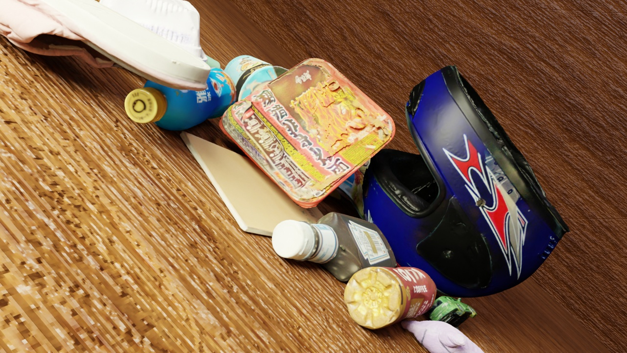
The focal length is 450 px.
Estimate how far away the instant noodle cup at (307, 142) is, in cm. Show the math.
Edges: (264, 83), (353, 174)
Physical span ~ 16.5 cm
Span in pixels = sqrt((353 - 264)**2 + (174 - 83)**2) = 127 px
Depth = focal length * physical span / span in pixels = 450 * 16.5 / 127 = 58.5 cm
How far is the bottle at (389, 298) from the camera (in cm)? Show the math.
Edges: (343, 297), (435, 297)
Physical span ~ 10.1 cm
Span in pixels = 435 - 343 = 92 px
Depth = focal length * physical span / span in pixels = 450 * 10.1 / 92 = 49.4 cm
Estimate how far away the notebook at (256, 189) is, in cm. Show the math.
Edges: (183, 132), (311, 222)
Physical span ~ 18.5 cm
Span in pixels = sqrt((311 - 183)**2 + (222 - 132)**2) = 156 px
Depth = focal length * physical span / span in pixels = 450 * 18.5 / 156 = 53.4 cm
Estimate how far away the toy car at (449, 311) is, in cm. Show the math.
Edges: (433, 303), (476, 315)
Physical span ~ 6.0 cm
Span in pixels = sqrt((476 - 433)**2 + (315 - 303)**2) = 45 px
Depth = focal length * physical span / span in pixels = 450 * 6.0 / 45 = 60.0 cm
